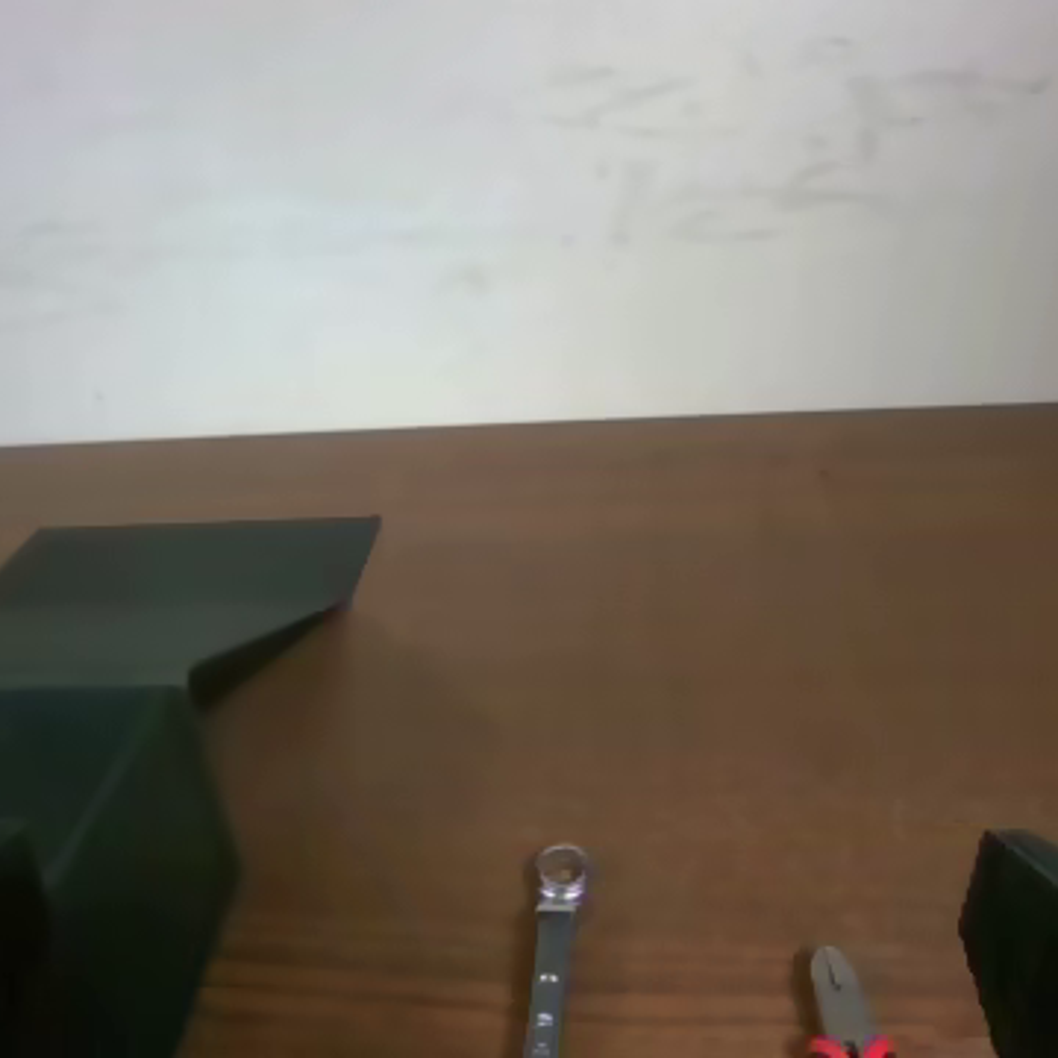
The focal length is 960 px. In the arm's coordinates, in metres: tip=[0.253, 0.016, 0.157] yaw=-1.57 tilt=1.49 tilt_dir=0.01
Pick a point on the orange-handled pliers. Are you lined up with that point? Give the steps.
Orange-handled pliers: pixel (836, 974)
Spot straight below the gripper: below the picture
Error right in the picture: about 0.079 m
Error up in the picture: about 0.104 m
Picture right, in the arm's axes = (cos(yaw), sin(yaw)) = (cos(-1.57), sin(-1.57)) = (0.001, -1.000)
Picture up, in the arm's axes = (-sin(yaw), cos(yaw)) = (1.000, 0.001)
Move = error right * picture right + error up * picture up = 0.079 * (0.001, -1.000) + 0.104 * (1.000, 0.001) = (0.104, -0.079) m
New position = tip + move = (0.253, 0.016) + (0.104, -0.079) = (0.357, -0.063) m
Length of the move = sqrt(0.104^2 + (-0.079)^2) = 0.131 m
Lined up (within 0.02 m)? 0.131 >= 0.02, so no
